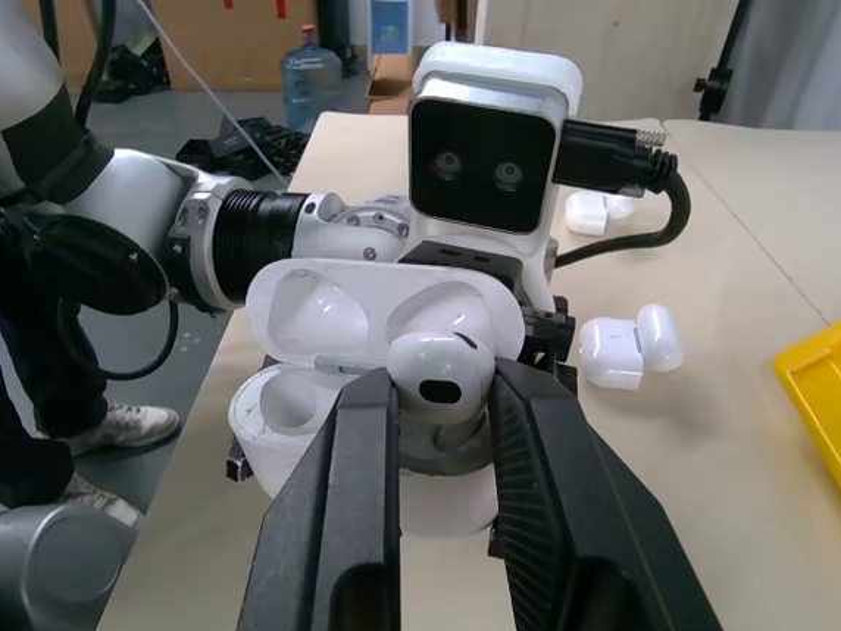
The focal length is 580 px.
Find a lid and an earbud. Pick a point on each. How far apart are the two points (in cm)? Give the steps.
Lid: pixel (319, 312), depth ≈ 12.2 cm
Earbud: pixel (440, 371), depth ≈ 9.4 cm
Difference across the image ≈ 2.6 cm
Depth difference = 12.2 - 9.4 = 2.8 cm
Straight-line distance = sqrt(difference across the image^2 + depth difference^2) = sqrt(2.6^2 + 2.8^2) = 3.8 cm
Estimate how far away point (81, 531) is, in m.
0.367
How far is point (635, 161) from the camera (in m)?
0.162
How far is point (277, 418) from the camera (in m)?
0.118
